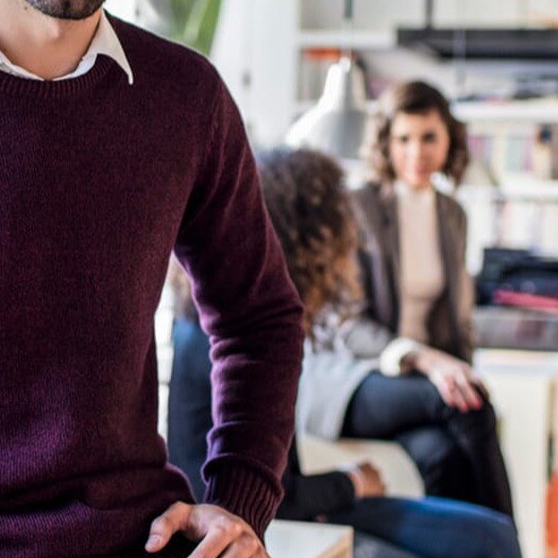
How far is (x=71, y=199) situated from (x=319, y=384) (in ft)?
5.57

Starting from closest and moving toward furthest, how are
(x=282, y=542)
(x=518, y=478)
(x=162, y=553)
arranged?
(x=162, y=553) < (x=282, y=542) < (x=518, y=478)

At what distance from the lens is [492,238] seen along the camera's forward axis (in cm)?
759

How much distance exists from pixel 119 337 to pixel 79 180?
0.16 meters

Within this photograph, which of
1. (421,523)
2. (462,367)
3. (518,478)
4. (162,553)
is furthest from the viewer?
(518,478)

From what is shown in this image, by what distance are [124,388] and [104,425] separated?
1.8 inches

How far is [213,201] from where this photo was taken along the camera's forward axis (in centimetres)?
163

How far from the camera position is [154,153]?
1513 millimetres

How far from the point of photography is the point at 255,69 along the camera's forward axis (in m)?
8.28

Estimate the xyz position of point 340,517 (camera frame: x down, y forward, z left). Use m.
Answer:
(0.41, 2.62, -0.11)

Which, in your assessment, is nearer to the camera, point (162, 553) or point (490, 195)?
point (162, 553)

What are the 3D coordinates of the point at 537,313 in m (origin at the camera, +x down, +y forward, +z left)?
(0.15, 6.66, -1.14)

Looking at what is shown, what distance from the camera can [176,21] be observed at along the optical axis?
7.85 meters

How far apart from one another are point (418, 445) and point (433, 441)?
0.12 feet

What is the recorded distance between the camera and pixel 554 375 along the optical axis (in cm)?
464

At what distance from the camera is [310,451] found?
10.3 feet

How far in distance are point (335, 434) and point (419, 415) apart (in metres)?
0.20

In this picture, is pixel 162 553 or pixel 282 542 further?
pixel 282 542

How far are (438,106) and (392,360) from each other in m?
0.81

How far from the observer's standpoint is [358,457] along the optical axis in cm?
321

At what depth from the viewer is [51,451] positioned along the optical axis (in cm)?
138

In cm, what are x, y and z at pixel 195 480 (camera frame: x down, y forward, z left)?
(30, 224, 13)
